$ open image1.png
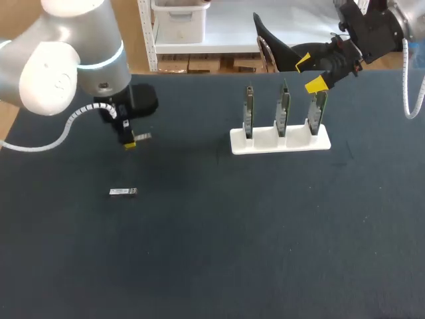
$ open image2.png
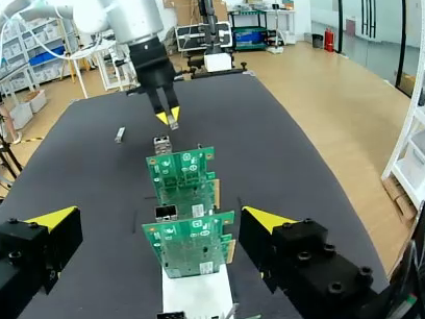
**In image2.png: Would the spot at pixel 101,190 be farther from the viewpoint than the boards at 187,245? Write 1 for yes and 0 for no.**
1

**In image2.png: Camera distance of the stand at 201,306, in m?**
0.208 metres.

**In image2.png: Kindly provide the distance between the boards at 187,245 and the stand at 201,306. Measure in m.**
0.106 metres.

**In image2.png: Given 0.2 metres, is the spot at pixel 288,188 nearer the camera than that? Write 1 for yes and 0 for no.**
0

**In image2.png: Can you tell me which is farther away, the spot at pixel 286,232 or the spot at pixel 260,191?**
The spot at pixel 260,191.

